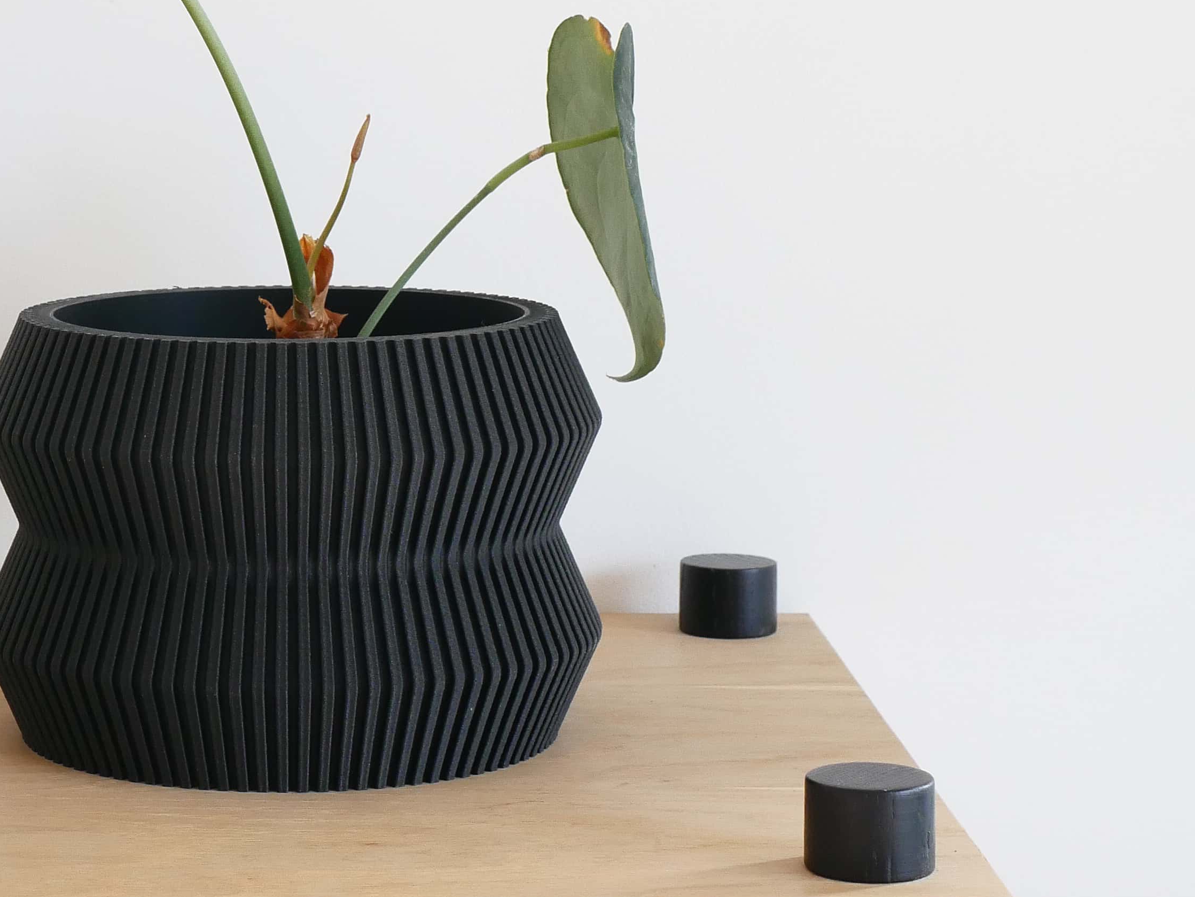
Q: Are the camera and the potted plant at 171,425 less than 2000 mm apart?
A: yes
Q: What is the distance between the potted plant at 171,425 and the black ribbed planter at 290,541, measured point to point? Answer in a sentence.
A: The potted plant at 171,425 and the black ribbed planter at 290,541 sit about 5.0 cm from each other.
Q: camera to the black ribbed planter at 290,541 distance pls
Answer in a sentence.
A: Measured from the camera, the black ribbed planter at 290,541 is 88.4 cm away.
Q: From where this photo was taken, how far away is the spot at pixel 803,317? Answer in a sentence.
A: The spot at pixel 803,317 has a depth from the camera of 111.6 cm.
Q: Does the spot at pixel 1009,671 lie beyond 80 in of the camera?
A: no
